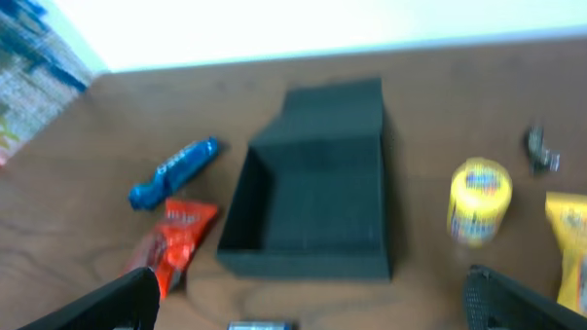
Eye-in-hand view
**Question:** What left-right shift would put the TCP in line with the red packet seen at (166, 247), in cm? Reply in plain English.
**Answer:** The side-to-side move that centers the gripper on the red packet seen at (166, 247) is 20.4 centimetres left.

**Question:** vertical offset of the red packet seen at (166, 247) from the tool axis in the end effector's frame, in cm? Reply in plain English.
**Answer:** The gripper's vertical error to the red packet seen at (166, 247), expressed in its own frame, is 21.3 centimetres down.

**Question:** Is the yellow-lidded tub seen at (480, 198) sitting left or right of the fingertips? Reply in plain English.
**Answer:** The yellow-lidded tub seen at (480, 198) is positioned to the gripper's right.

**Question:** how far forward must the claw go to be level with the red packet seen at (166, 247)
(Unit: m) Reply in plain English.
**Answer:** The along-axis distance from the fingertips to the red packet seen at (166, 247) works out to 0.294 metres.

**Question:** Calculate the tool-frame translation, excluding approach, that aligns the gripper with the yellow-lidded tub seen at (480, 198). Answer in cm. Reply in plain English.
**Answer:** Aligning the claw with the yellow-lidded tub seen at (480, 198) in gripper coordinates takes 17.0 centimetres right and 8.1 centimetres down.

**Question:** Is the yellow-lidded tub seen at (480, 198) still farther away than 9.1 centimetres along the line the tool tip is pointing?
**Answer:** yep

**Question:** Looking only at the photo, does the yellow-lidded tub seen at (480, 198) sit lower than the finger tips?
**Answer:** Nope.

